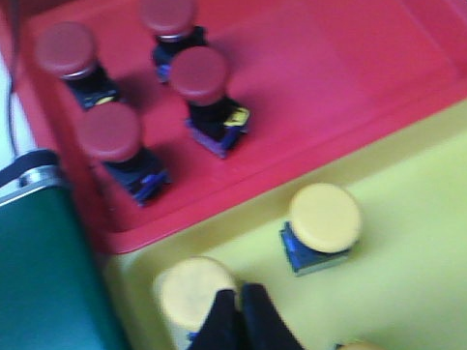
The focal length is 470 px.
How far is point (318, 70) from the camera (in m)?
0.375
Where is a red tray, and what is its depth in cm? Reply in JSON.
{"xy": [341, 60], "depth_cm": 37.7}
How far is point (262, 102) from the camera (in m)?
0.365
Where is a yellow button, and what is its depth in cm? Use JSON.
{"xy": [324, 213], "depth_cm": 25.1}
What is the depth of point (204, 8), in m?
0.401
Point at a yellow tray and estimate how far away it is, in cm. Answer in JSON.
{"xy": [443, 283], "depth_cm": 30.9}
